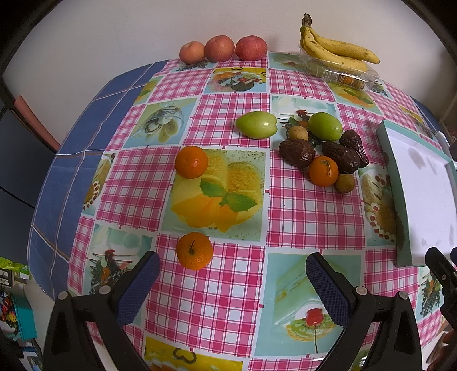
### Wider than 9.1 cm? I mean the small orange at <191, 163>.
no

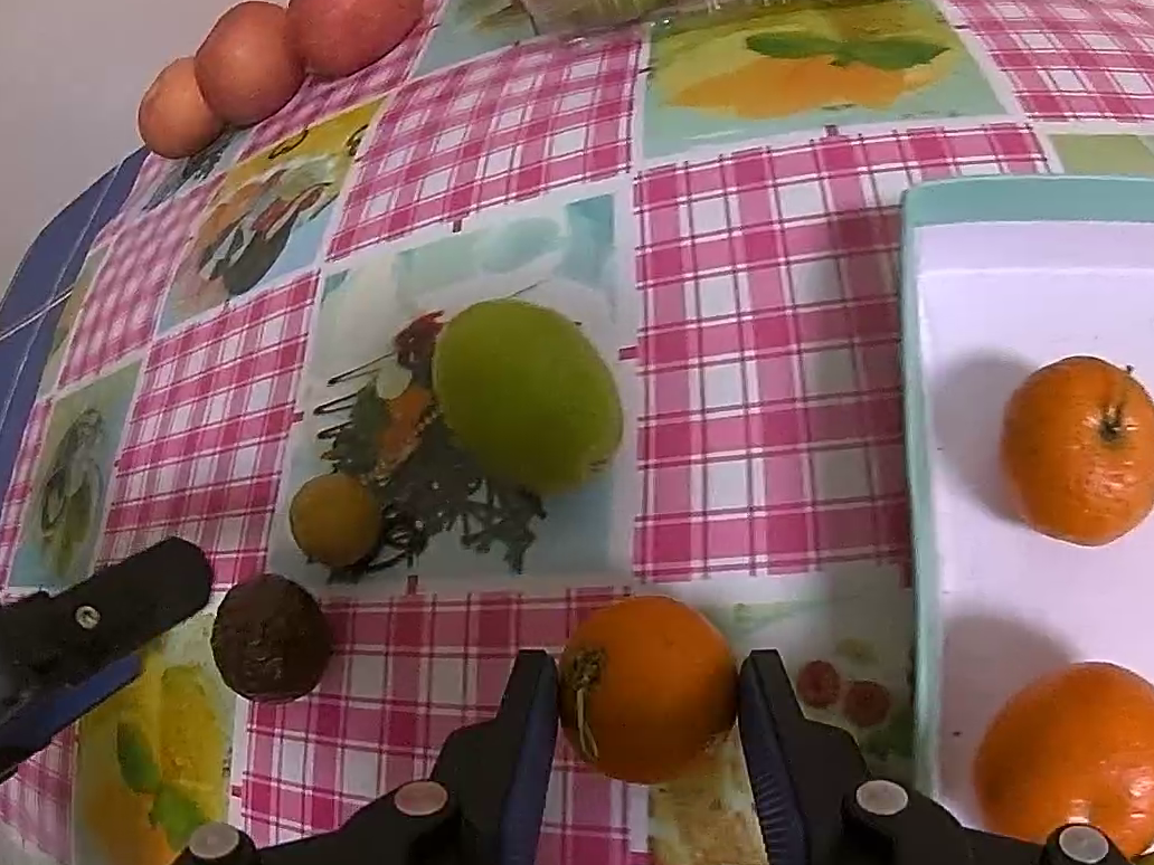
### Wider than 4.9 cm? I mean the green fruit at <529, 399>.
no

